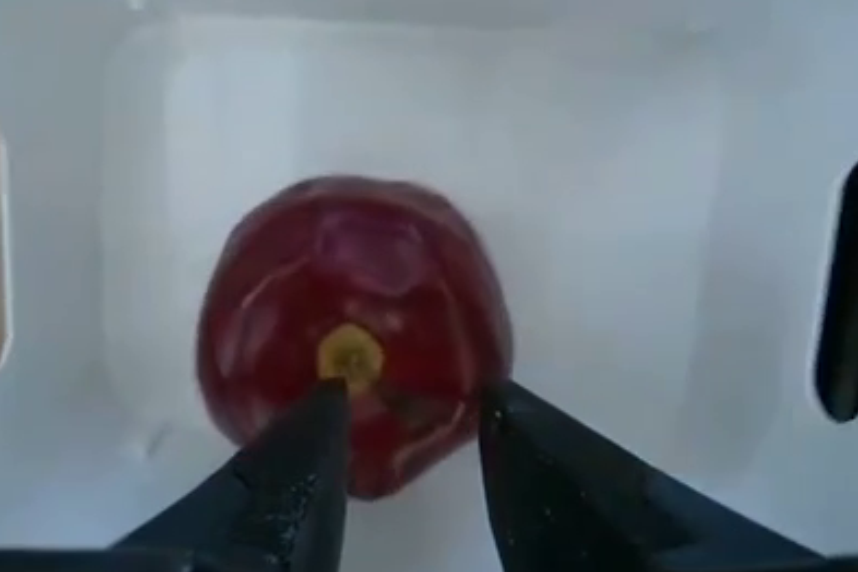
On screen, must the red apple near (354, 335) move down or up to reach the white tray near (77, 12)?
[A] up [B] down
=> A
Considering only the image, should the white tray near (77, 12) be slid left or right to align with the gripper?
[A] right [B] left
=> A
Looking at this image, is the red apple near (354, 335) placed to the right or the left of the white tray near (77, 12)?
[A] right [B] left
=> A
